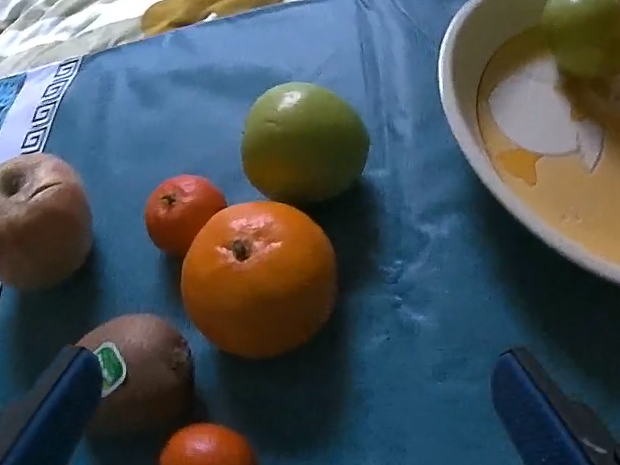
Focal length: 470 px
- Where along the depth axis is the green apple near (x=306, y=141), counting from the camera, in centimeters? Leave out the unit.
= 18.4
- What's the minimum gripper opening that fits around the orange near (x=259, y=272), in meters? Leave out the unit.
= 0.057
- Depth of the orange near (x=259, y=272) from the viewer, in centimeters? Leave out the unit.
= 15.7
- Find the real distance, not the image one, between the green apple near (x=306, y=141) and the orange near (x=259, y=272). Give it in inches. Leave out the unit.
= 2.3
